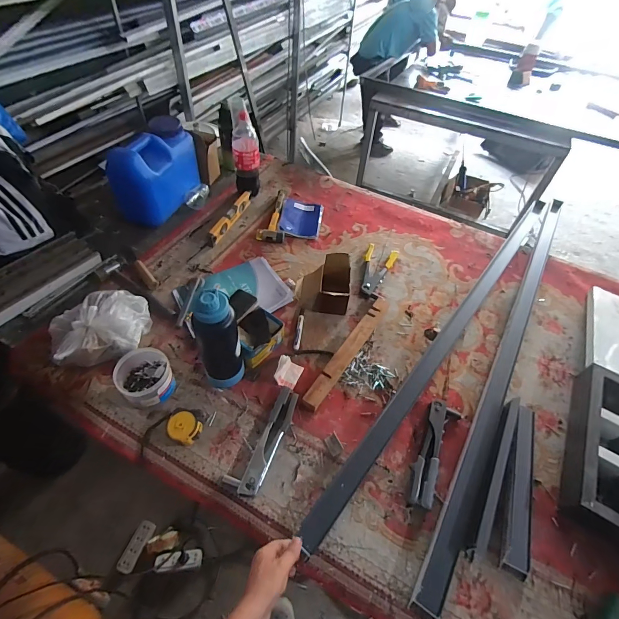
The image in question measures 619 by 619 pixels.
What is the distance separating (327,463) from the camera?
0.74 meters

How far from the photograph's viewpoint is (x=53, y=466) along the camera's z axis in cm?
140.0

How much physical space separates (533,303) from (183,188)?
1.26m

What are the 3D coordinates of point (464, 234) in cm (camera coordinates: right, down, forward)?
(58.9, -28.6, 127.7)

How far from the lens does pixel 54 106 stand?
1.23 meters

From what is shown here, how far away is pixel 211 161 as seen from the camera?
134.5cm

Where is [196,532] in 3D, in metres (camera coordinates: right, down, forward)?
(-0.420, 0.832, 1.253)

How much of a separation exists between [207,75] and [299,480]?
1951 millimetres

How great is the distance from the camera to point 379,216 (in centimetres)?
129.5

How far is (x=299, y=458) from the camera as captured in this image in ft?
2.44

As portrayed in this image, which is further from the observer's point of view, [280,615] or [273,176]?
[273,176]

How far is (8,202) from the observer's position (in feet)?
3.06

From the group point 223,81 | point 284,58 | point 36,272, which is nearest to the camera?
point 36,272

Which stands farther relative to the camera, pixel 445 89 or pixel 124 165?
pixel 445 89

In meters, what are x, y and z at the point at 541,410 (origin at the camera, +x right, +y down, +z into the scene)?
(0.602, 0.262, 0.873)

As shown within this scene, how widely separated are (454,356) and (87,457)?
5.052ft

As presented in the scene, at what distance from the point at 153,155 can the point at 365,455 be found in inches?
42.11

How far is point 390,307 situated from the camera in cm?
102.1

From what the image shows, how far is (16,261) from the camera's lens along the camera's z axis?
0.94 meters

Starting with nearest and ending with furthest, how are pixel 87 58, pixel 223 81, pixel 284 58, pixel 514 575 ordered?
pixel 514 575 → pixel 87 58 → pixel 223 81 → pixel 284 58

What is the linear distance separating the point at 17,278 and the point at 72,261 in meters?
0.14

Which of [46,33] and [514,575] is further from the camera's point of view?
[46,33]

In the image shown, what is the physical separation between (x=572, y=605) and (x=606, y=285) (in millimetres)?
967
